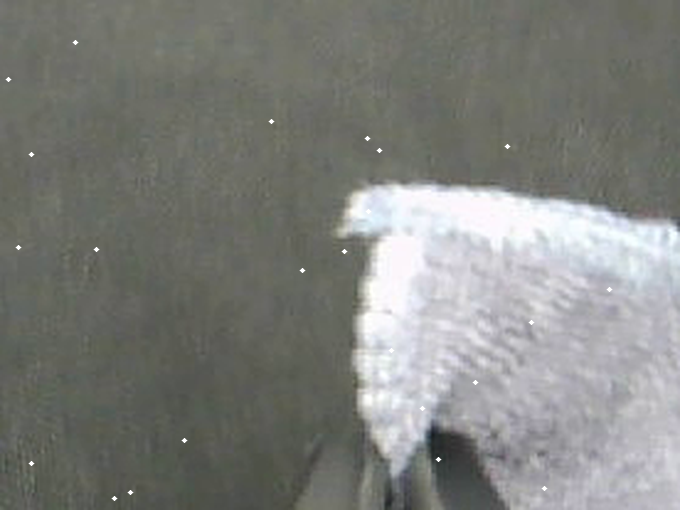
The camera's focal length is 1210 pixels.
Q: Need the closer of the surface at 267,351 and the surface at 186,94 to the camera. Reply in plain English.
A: Between the surface at 267,351 and the surface at 186,94, the one that comes first in depth is the surface at 267,351.
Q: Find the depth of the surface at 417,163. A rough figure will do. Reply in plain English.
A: In this image, the depth of the surface at 417,163 is roughly 29 cm.
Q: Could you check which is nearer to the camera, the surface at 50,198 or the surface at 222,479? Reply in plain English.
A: The surface at 50,198 and the surface at 222,479 differ in depth, and the closer of them is the surface at 222,479.
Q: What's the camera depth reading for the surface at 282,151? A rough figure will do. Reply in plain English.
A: The distance from the camera to the surface at 282,151 is 29 cm.
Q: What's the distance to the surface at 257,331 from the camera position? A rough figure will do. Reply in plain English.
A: The depth of the surface at 257,331 is 26 cm.
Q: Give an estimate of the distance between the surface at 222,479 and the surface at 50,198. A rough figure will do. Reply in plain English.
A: The distance separating the surface at 222,479 and the surface at 50,198 is roughly 9 cm.
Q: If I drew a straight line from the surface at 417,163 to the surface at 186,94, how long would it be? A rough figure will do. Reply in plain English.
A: The distance of the surface at 417,163 from the surface at 186,94 is about 6 cm.
